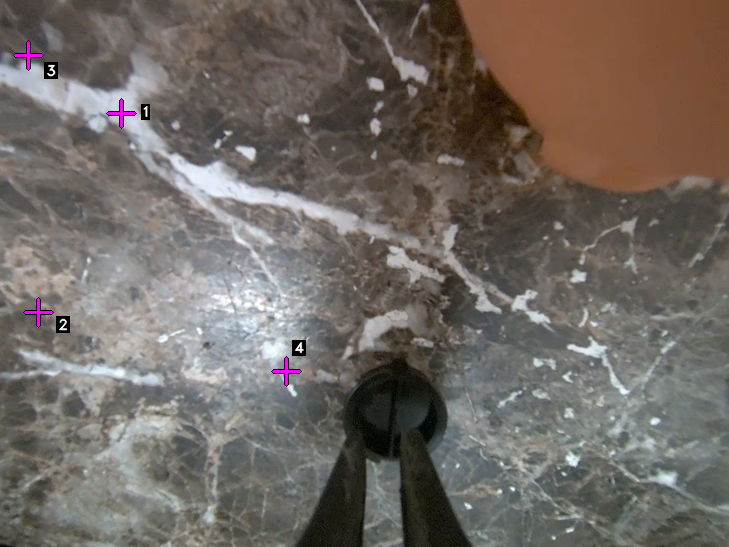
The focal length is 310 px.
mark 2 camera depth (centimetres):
10.8
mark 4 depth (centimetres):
11.0
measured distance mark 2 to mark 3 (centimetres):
7.2
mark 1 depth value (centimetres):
9.2
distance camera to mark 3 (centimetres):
9.0
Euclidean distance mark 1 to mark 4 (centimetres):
8.8
